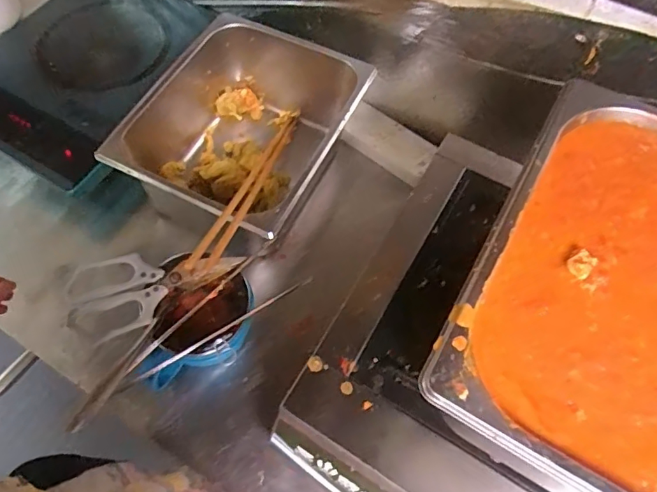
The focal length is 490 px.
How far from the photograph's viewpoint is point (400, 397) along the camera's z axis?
49.5 cm

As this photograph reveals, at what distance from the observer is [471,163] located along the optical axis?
623 mm

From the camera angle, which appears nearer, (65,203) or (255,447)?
(255,447)

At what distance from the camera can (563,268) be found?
384 mm

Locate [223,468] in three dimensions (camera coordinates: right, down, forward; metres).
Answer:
(-0.129, 0.270, 0.594)

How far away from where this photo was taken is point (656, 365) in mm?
356

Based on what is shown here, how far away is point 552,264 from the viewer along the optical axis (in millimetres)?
387

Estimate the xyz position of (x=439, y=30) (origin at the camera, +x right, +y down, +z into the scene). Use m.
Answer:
(0.147, -0.293, 0.687)

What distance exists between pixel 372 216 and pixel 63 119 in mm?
502

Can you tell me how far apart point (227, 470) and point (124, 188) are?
45.8 centimetres

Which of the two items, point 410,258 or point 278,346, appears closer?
point 410,258

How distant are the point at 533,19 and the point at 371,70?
0.686 feet

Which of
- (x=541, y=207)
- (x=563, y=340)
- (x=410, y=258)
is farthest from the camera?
(x=410, y=258)

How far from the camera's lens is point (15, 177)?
2.393ft

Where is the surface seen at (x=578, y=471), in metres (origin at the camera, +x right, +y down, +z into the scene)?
(0.147, 0.134, 0.315)

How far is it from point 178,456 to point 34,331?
0.261 meters

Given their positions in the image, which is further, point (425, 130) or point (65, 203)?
point (425, 130)

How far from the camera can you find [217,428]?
620 millimetres

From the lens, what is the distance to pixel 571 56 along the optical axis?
24.33 inches

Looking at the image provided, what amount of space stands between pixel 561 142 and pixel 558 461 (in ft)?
0.846

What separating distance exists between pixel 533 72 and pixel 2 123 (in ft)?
2.490

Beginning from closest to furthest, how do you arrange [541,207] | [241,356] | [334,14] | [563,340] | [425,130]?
[563,340], [541,207], [241,356], [334,14], [425,130]

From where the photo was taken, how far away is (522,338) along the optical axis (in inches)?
14.08
